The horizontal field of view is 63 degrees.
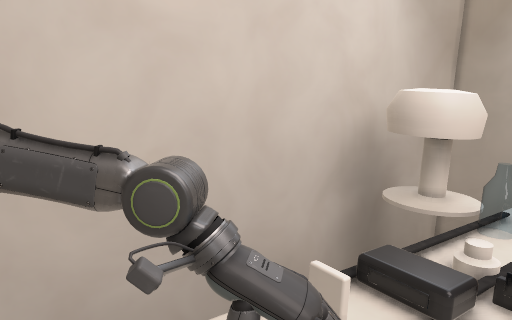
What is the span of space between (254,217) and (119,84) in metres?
0.694

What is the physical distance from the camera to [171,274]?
138.3 cm

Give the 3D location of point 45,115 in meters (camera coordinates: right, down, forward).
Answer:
(-0.539, -0.114, 1.066)

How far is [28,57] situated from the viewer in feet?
3.347

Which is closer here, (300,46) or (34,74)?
(34,74)

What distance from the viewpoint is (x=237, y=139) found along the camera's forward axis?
1451 millimetres

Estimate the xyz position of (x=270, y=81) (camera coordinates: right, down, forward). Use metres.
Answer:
(0.052, -0.282, 1.495)

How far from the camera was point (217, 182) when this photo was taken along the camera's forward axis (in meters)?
1.432

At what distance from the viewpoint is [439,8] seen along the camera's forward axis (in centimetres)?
206.8

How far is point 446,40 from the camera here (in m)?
2.158

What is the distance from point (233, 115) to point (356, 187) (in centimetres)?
78.0

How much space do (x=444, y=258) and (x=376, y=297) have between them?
321 millimetres

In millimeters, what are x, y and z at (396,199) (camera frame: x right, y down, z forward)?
(526, 148, 1558)

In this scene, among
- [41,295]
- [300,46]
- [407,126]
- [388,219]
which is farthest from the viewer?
[388,219]

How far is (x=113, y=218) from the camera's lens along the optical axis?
1.226 meters

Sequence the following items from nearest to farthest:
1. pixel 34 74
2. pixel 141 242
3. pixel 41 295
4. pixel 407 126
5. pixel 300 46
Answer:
pixel 34 74
pixel 41 295
pixel 141 242
pixel 407 126
pixel 300 46

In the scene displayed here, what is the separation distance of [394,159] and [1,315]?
1.714 metres

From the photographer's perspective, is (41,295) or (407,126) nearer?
(41,295)

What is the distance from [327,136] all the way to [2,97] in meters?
1.166

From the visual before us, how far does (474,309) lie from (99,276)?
98.6 centimetres

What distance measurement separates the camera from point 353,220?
1943 millimetres

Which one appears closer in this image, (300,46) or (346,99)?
(300,46)

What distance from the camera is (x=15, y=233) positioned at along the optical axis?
1072 mm
